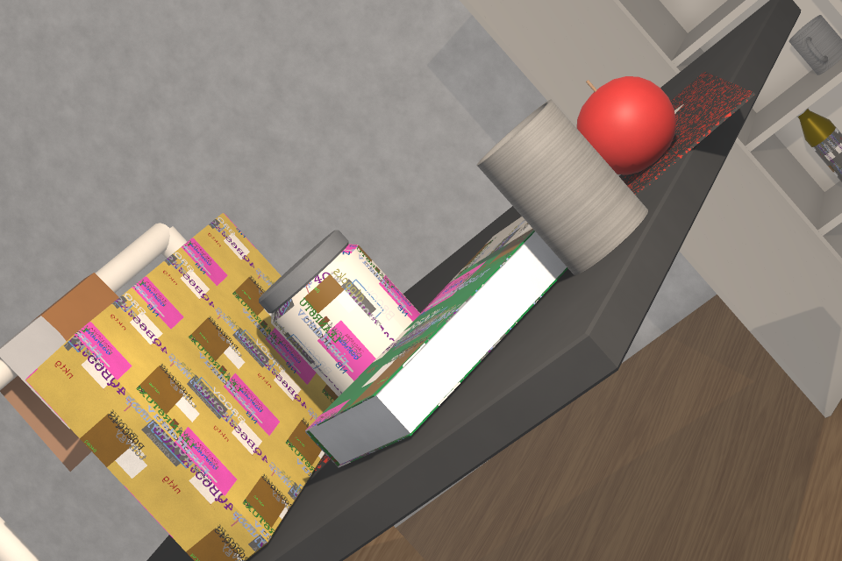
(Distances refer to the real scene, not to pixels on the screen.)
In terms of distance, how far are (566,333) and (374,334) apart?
0.942 feet

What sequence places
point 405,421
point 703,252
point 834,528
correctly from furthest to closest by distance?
point 703,252, point 834,528, point 405,421

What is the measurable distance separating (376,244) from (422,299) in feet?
9.77

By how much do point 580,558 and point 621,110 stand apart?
231.1 centimetres

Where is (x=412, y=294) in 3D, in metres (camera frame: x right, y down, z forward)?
(-0.009, 0.015, 1.722)

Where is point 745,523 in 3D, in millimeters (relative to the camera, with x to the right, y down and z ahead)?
(570, 427, 2852)

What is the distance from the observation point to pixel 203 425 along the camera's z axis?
112.0cm

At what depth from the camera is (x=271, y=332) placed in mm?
1290

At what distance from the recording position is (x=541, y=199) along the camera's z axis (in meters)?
1.05

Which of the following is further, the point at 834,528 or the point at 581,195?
the point at 834,528

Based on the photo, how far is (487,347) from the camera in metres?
1.06

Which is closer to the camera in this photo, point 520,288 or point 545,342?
point 545,342

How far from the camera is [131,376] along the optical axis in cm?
109.0

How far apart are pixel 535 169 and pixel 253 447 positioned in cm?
29.2

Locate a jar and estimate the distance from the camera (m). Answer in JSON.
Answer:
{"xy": [338, 310], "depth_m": 1.194}

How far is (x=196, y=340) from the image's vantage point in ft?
3.90

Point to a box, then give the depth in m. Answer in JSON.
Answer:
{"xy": [195, 397], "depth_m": 1.136}

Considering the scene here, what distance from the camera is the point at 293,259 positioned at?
4686 millimetres

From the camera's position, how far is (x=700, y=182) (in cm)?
112.7
